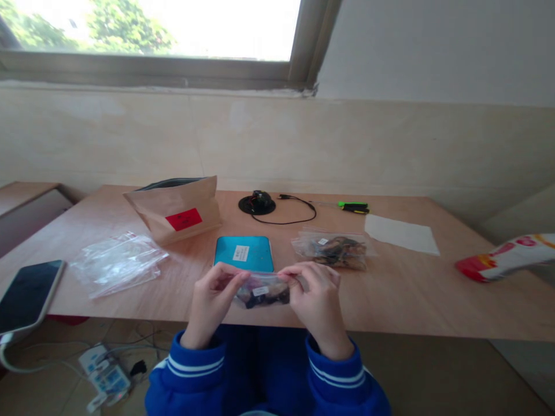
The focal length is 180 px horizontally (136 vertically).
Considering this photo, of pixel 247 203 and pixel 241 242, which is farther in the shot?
pixel 247 203

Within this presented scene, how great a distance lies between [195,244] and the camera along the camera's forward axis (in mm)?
450

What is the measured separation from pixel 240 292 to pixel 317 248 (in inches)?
8.36

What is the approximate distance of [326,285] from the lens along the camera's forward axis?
247 mm

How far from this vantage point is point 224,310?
9.08 inches

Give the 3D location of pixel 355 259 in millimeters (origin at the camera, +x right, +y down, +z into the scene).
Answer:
(171, 154, 453)

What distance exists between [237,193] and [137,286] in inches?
17.51

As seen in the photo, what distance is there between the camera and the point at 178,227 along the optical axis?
1.273ft

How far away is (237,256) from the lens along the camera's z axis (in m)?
0.404

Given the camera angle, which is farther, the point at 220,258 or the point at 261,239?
the point at 261,239

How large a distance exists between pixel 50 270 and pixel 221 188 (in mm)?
501

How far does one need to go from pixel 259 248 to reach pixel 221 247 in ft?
0.296

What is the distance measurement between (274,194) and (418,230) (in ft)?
1.471

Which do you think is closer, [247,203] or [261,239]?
[261,239]

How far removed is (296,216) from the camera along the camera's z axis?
59.3 cm

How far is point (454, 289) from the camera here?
0.452 m

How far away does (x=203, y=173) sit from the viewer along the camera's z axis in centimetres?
59.7

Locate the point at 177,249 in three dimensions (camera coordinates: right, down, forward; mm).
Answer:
(-253, 139, 431)

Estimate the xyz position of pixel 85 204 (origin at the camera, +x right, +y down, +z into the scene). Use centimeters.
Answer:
(-61.0, -1.8, 49.6)

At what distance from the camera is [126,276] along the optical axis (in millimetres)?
334

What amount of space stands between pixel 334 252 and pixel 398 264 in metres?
0.175
